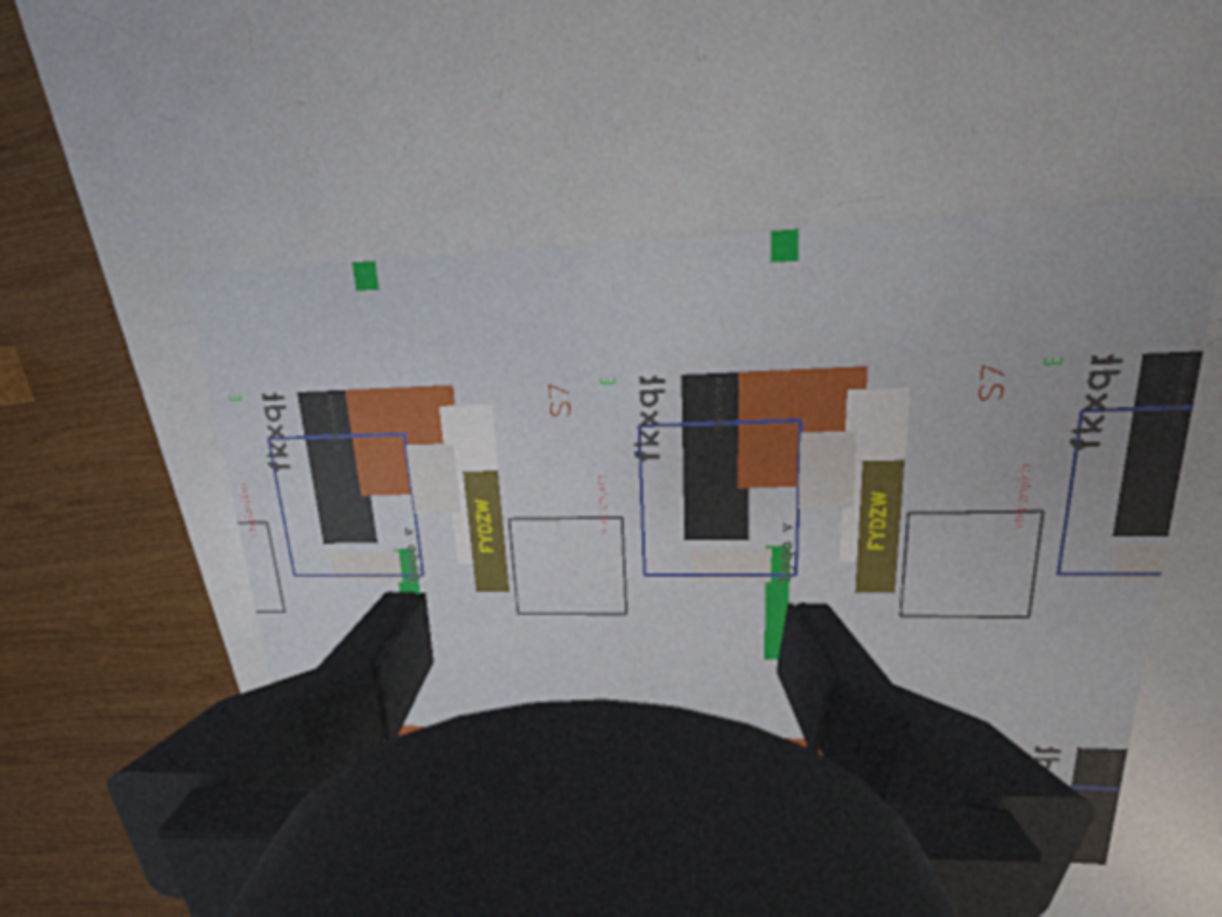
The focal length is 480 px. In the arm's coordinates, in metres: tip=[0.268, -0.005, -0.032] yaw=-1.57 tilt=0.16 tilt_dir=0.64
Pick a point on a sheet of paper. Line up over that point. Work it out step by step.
Sheet of paper: at (734, 461)
Going straight down, the gripper lands at: (624, 538)
Offset right in the image ≈ 0.033 m
Offset up in the image ≈ 0.028 m
Image right, in the arm's axes = (cos(yaw), sin(yaw)) = (cos(-1.57), sin(-1.57)) = (0.001, -1.000)
Image up, in the arm's axes = (-sin(yaw), cos(yaw)) = (1.000, 0.001)
Move = offset right × image right + offset up × image up = 0.033 × (0.001, -1.000) + 0.028 × (1.000, 0.001) = (0.028, -0.033) m
New position = tip + move = (0.268, -0.005) + (0.028, -0.033) = (0.296, -0.038) m
Length of the move = √(0.028² + (-0.033)²) = 0.043 m
Lined up already (within 0.02 m)? 0.043 ≥ 0.02, so no
